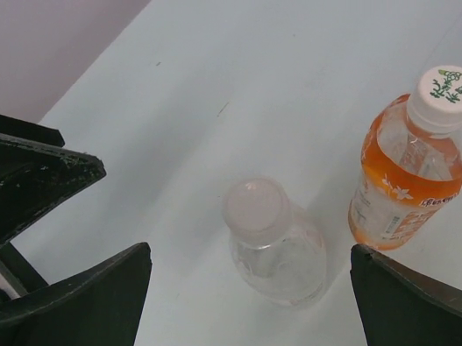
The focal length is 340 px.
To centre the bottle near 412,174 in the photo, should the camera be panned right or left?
Right
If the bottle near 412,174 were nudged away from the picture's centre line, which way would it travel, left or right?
Right
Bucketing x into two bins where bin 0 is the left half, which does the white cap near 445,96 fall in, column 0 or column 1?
Column 1
